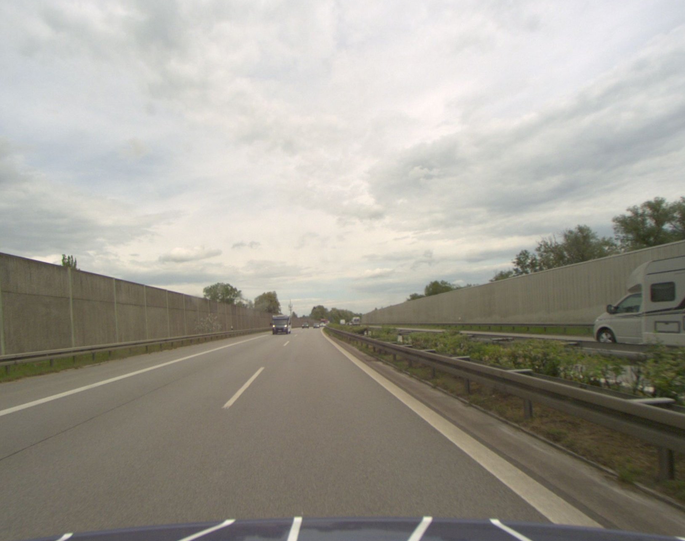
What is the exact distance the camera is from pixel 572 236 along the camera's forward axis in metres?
75.9

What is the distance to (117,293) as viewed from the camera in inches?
794

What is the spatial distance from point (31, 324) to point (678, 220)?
72.8m

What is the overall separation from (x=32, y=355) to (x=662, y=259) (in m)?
28.7

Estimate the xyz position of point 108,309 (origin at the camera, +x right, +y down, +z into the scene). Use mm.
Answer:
(-12551, 2054, 19059)

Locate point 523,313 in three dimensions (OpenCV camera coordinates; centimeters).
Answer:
(1439, 372, 3297)

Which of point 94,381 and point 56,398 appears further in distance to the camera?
point 94,381

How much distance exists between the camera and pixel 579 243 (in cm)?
7635

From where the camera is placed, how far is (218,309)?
42.9m

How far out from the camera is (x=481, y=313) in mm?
40481

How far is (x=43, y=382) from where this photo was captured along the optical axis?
10115 mm

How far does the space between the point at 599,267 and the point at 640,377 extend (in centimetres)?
2327

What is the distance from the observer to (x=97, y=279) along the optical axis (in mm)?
18302

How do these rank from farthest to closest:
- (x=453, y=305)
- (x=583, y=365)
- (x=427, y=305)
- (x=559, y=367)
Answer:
(x=427, y=305) → (x=453, y=305) → (x=559, y=367) → (x=583, y=365)

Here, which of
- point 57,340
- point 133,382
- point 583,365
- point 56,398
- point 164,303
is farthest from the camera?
point 164,303

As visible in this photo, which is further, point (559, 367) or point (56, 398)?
point (56, 398)

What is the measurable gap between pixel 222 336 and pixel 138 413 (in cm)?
3494

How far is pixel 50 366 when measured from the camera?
1197cm

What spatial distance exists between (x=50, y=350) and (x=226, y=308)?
109 feet

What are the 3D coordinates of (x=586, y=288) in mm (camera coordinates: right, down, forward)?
(14973, 1358, 25988)

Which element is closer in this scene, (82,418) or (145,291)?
(82,418)

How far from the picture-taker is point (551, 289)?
29358mm

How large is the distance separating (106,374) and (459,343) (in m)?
11.2
